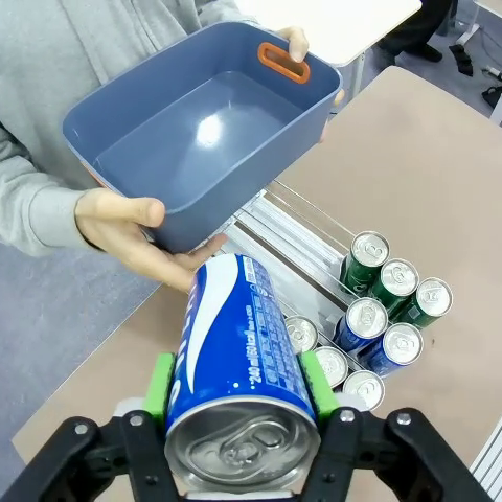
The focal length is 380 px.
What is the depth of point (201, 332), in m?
0.135
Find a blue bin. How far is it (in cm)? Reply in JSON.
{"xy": [195, 128], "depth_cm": 45.8}
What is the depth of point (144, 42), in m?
0.433
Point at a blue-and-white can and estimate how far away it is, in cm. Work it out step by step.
Pixel: (362, 323)
Endpoints: (346, 311), (374, 339)
Span in the image = √((374 − 346)² + (339 − 311)²) = 40 px
Physical span ≈ 4.7 cm
Distance = focal length × physical span ÷ span in the image = 380 × 4.7 ÷ 40 = 44.6 cm
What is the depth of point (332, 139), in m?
0.730
